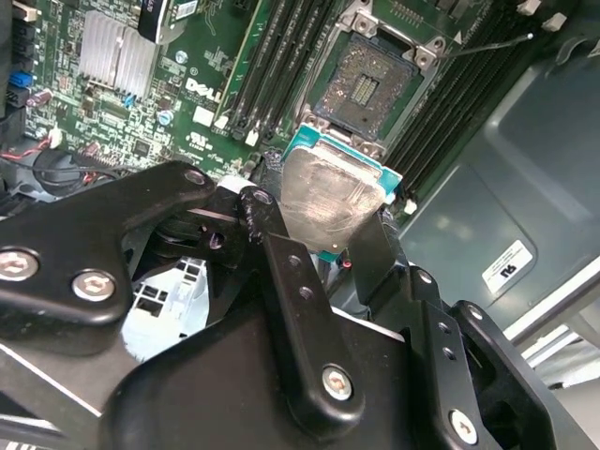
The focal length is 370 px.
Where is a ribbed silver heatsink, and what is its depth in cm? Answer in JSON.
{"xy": [117, 60], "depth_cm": 24.3}
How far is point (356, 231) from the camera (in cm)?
15.4
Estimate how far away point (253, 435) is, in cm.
5.5
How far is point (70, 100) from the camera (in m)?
0.266
